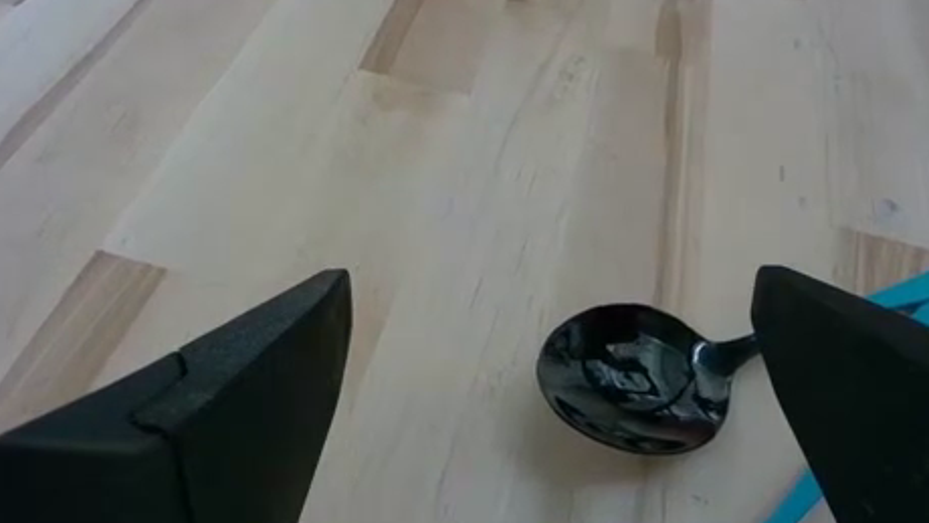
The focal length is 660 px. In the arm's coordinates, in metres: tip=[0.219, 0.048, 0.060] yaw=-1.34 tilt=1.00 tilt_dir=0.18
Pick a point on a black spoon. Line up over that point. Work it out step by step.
Black spoon: pixel (631, 382)
Where the gripper would land: (507, 431)
Offset right in the picture ~ 0.027 m
Offset up in the picture ~ 0.005 m
Picture right, in the arm's axes = (cos(yaw), sin(yaw)) = (cos(-1.34), sin(-1.34)) = (0.229, -0.973)
Picture up, in the arm's axes = (-sin(yaw), cos(yaw)) = (0.973, 0.229)
Move = offset right * picture right + offset up * picture up = 0.027 * (0.229, -0.973) + 0.005 * (0.973, 0.229) = (0.011, -0.025) m
New position = tip + move = (0.219, 0.048) + (0.011, -0.025) = (0.230, 0.023) m
Length of the move = sqrt(0.011**2 + (-0.025)**2) = 0.027 m
Already lined up (within 0.02 m)? 0.027 >= 0.02, so no
